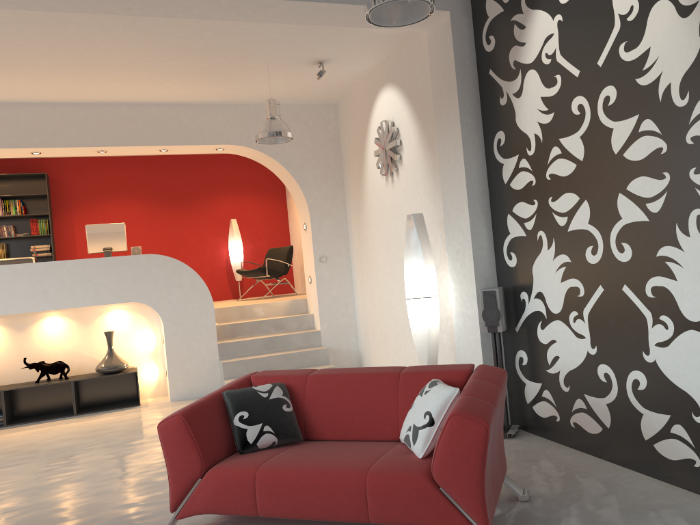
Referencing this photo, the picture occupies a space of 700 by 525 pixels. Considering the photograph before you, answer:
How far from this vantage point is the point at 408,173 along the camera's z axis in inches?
241

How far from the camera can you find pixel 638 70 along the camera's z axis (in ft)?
11.0

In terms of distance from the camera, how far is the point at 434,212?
5684 millimetres

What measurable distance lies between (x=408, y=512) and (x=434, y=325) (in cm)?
253

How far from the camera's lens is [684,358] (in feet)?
10.6

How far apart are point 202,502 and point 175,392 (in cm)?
414

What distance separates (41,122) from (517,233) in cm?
534

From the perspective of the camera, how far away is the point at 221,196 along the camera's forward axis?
10.4m

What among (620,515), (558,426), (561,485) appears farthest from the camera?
(558,426)

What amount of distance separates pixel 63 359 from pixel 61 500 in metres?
3.43

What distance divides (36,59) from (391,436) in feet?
15.2

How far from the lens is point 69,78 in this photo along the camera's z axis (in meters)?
6.03

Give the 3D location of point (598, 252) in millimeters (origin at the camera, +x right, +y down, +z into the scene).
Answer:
(1538, -61, 3752)

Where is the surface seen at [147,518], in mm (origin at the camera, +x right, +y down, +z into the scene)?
(-1203, 1519, 3597)

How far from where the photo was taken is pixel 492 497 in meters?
2.90

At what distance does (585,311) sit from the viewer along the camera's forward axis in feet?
12.8

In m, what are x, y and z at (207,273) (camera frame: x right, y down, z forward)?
(-2.40, 0.19, 10.22)

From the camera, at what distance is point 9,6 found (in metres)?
4.01

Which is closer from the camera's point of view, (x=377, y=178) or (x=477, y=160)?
(x=477, y=160)

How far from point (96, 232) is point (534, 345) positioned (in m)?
5.45

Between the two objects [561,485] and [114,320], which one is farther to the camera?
[114,320]

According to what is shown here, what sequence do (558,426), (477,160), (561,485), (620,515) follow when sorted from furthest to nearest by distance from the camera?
(477,160) > (558,426) > (561,485) > (620,515)

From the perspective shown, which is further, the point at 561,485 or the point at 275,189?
the point at 275,189
